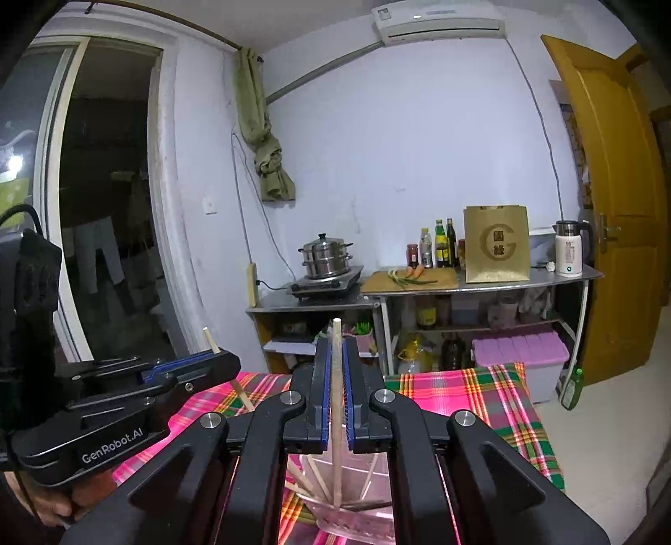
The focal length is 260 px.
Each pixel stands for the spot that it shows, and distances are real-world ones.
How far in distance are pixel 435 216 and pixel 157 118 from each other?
1624 mm

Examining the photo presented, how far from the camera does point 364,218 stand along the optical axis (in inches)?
59.26

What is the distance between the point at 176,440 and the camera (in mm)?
54

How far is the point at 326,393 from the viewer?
0.270 feet

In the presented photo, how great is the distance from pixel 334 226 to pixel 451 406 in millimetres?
1327

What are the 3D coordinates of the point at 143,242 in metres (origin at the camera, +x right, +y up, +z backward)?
(-2.182, 0.446, -2.349)

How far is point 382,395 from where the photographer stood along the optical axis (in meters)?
0.079

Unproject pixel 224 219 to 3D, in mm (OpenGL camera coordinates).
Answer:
(-572, 323, -1246)

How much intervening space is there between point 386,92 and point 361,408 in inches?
65.82

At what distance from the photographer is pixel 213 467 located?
5.0 cm

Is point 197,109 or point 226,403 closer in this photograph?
point 226,403

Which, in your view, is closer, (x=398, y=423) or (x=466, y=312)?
(x=398, y=423)

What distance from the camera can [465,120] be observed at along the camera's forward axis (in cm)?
111.4

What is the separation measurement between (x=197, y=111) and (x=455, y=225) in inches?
61.21

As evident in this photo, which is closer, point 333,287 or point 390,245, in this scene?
point 333,287

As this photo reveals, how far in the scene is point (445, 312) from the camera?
1.340 metres

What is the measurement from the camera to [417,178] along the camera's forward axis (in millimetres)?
1326
